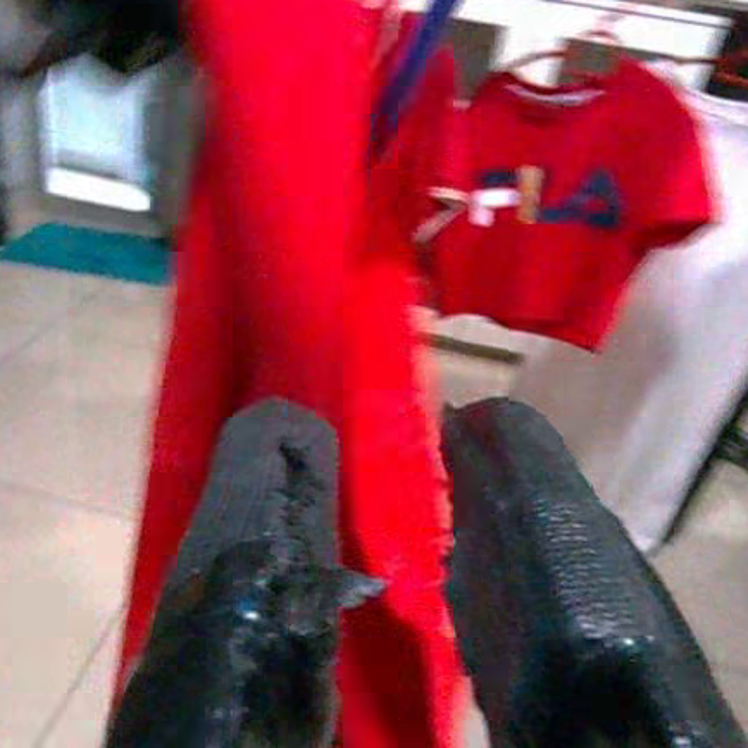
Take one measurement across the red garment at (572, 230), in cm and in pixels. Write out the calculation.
Actual span ≈ 33.3 cm
Edge pixels: (548, 335), (609, 75)
Span in pixels = √((609 - 548)² + (335 - 75)²) = 267 px
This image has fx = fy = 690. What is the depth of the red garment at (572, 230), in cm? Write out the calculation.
Distance = focal length × actual span / span in pixels = 690 × 33.3 / 267 = 86.1 cm
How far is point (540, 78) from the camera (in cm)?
92.2
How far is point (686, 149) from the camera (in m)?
0.798
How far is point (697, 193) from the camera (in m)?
0.796
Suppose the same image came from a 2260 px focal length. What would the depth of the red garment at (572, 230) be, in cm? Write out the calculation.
Distance = focal length × actual span / span in pixels = 2260 × 33.3 / 267 = 281.9 cm
